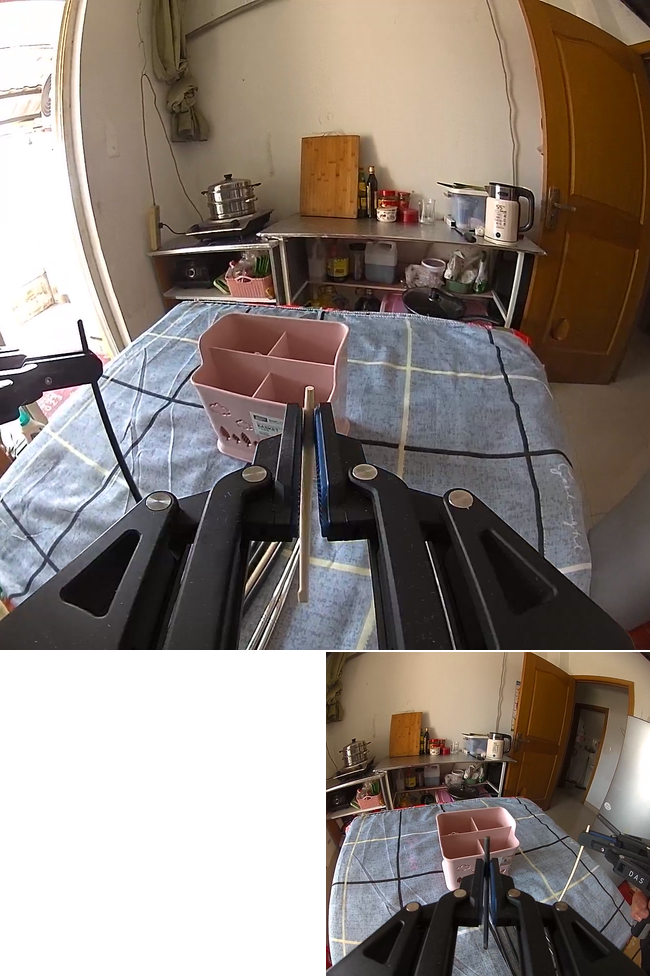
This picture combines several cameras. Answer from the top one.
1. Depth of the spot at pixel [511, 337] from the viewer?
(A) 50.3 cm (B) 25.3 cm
(A)
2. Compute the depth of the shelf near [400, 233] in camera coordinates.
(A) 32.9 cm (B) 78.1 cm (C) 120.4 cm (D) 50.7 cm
(C)
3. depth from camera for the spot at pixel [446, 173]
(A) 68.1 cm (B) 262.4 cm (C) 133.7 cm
(C)
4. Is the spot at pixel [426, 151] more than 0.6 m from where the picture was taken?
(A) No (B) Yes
(B)
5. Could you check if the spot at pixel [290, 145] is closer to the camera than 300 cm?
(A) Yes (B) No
(A)
